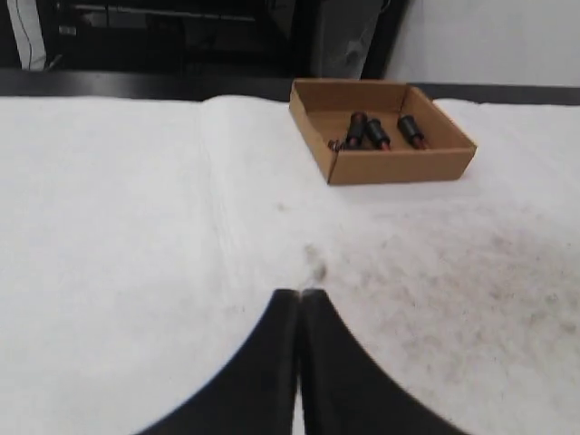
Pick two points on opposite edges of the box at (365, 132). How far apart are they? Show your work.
True size: about 17.3 cm
Edges: (300, 132), (463, 132)
Apparent size = 463 - 300 = 163 px
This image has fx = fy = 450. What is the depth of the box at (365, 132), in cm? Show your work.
Distance from the camera = focal length * true size / apparent size = 450 * 17.3 / 163 = 47.8 cm
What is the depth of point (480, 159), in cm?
51.8
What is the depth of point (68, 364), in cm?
25.5
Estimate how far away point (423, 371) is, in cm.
28.9
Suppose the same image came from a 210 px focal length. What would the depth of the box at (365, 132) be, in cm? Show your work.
Distance from the camera = focal length * true size / apparent size = 210 * 17.3 / 163 = 22.3 cm
